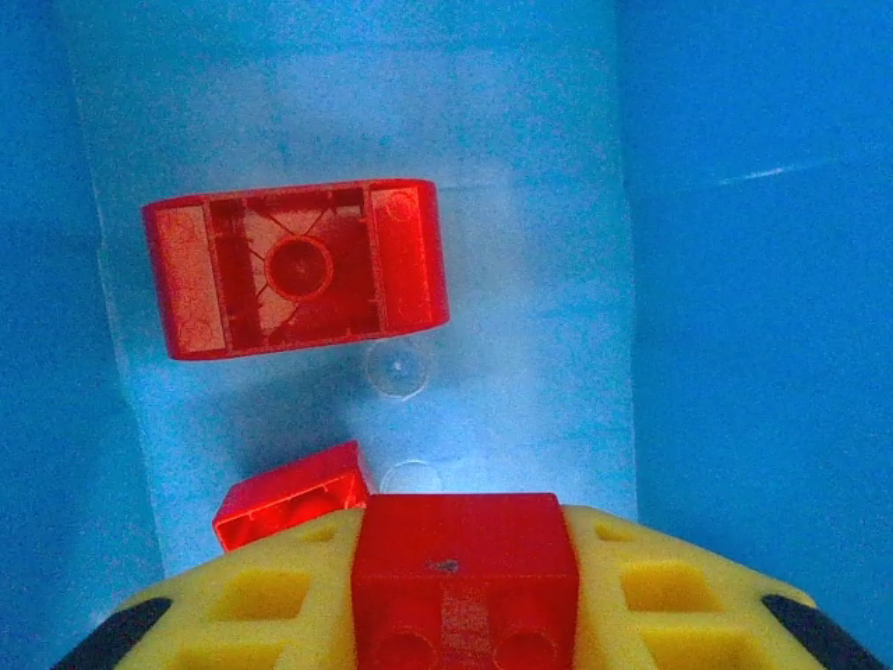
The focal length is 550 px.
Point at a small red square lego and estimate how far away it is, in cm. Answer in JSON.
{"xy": [466, 579], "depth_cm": 7.0}
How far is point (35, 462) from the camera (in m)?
0.093
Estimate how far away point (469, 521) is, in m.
0.080
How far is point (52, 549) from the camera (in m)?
0.094
